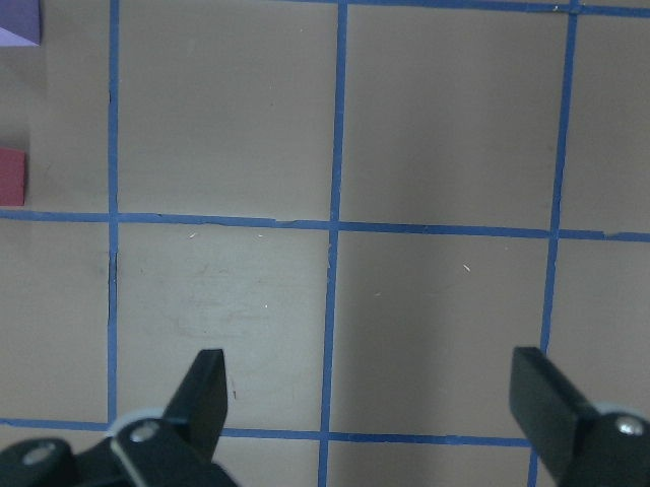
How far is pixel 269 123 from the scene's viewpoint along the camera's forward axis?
0.506m

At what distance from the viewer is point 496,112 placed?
509 millimetres

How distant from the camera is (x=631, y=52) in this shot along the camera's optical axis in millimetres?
509

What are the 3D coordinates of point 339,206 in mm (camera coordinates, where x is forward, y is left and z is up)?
(510, -11, 39)

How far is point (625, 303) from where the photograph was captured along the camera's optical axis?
0.517 m

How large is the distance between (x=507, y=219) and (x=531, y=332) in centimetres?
12.7

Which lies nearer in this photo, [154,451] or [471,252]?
[154,451]

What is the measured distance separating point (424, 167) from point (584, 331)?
0.253 metres

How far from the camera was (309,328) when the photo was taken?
515 millimetres

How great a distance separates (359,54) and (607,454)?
1.571 ft

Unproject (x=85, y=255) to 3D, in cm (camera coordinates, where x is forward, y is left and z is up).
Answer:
(51.0, 26.5, -1.4)

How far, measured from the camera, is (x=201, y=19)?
50.0 cm

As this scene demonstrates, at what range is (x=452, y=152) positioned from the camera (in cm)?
51.0

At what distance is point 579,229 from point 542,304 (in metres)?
0.092

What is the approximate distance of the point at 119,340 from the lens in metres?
0.514

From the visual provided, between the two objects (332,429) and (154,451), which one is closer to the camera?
(154,451)

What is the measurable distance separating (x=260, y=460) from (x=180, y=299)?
0.652 ft

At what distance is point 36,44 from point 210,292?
0.321 m

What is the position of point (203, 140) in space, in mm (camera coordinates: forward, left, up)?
(506, 136, 110)

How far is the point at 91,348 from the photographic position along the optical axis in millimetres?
514
